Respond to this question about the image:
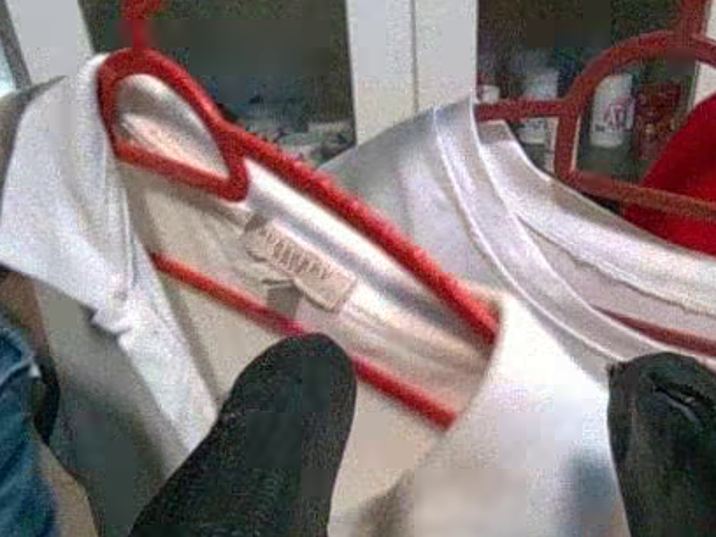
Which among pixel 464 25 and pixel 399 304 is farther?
pixel 464 25

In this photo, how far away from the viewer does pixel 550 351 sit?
0.501 feet

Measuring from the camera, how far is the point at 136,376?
0.805ft

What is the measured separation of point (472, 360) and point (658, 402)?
10.4 cm

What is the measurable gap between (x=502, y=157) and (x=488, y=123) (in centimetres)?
1.4

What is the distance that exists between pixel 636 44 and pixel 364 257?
10.8cm

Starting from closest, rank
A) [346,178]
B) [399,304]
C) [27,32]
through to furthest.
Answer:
[399,304] → [346,178] → [27,32]

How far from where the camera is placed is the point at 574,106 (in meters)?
0.243

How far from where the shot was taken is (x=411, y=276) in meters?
0.188

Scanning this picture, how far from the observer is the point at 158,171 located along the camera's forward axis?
0.761ft

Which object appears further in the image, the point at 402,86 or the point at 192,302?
the point at 402,86

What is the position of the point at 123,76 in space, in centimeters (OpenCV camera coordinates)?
(-6.9, -5.7, 22.4)

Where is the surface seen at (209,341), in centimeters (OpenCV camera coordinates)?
(-4.9, 2.5, 24.0)

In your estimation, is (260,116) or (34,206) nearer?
(34,206)

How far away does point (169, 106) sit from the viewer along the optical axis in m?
0.230

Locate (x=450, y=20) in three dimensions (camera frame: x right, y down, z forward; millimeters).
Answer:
(87, -230, 683)

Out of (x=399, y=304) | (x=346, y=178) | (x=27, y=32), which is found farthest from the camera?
(x=27, y=32)

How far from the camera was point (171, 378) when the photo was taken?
0.792 feet

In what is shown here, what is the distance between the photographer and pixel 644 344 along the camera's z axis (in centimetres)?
22.6

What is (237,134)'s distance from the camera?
0.691ft

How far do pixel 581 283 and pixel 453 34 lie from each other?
1.610ft

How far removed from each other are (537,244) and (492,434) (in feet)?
0.425

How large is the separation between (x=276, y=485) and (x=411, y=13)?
26.13 inches
